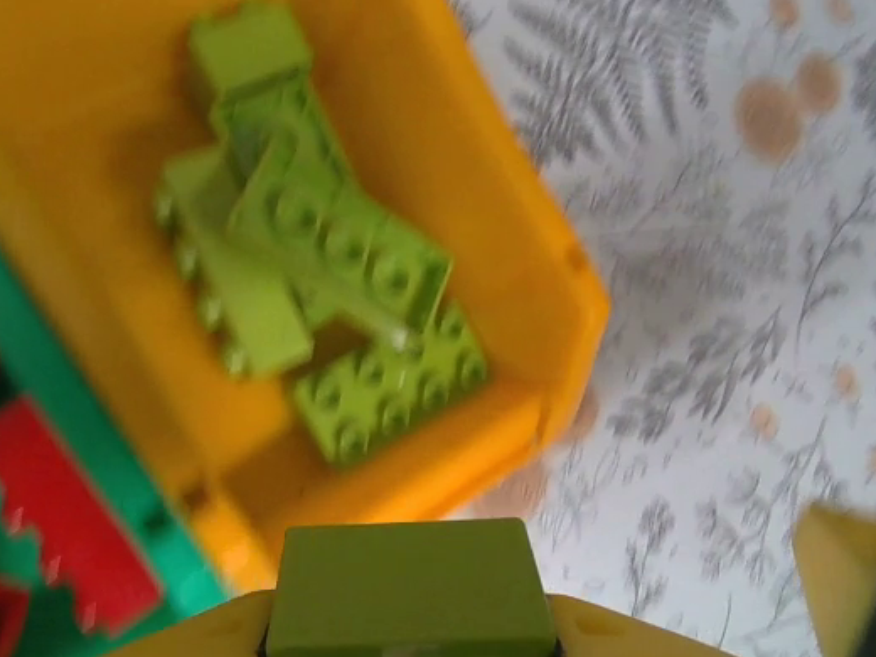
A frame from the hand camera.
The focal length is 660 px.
Before the grasp: does the light green lego @ x=379, y=391 fit within a 6 cm grip aperture?

Yes

Compute the real length of the light green lego @ x=379, y=391.

6.3 cm

What's the camera depth reading for the yellow bin?

18.7 cm

